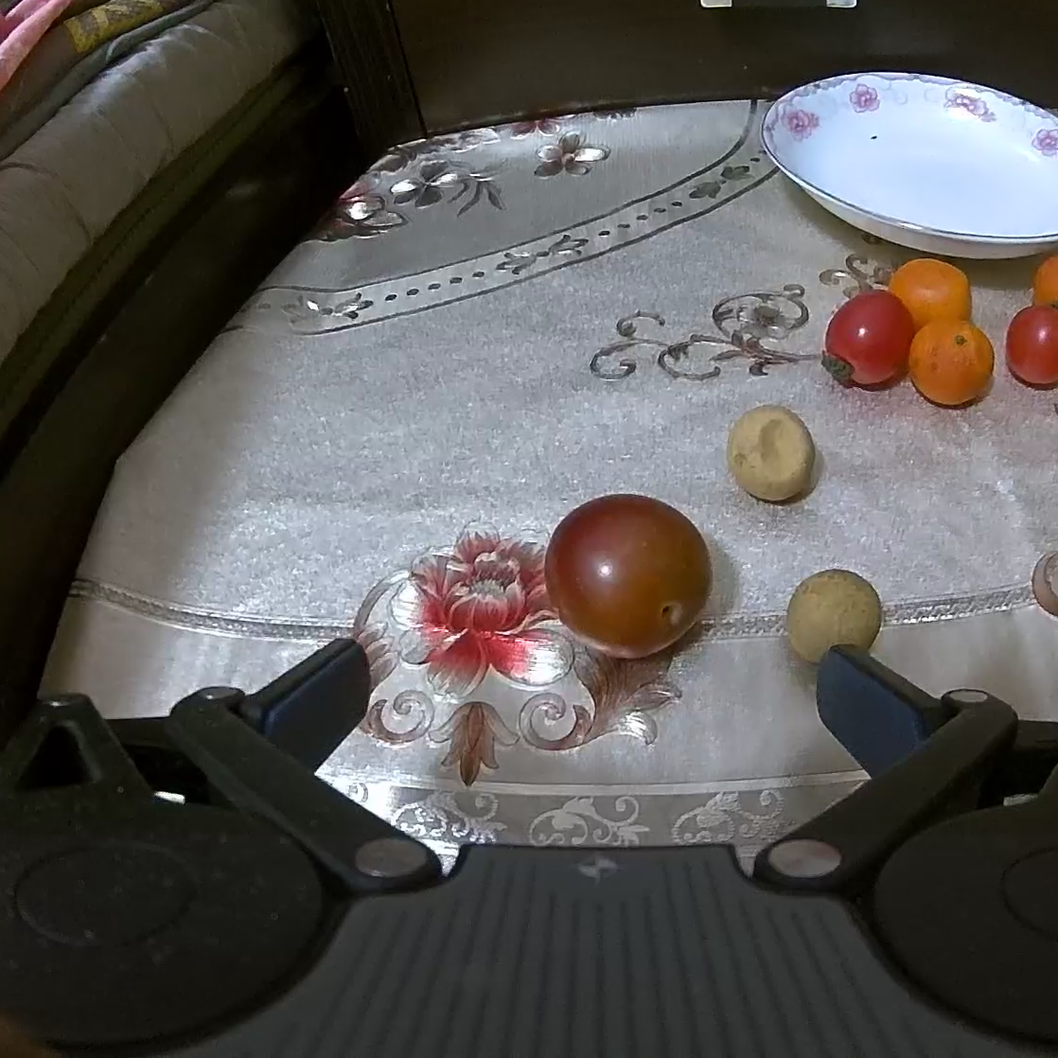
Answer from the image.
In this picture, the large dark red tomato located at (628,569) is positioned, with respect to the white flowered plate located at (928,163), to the left.
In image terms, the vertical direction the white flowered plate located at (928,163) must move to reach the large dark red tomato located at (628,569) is down.
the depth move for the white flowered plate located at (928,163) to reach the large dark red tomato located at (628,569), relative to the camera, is closer
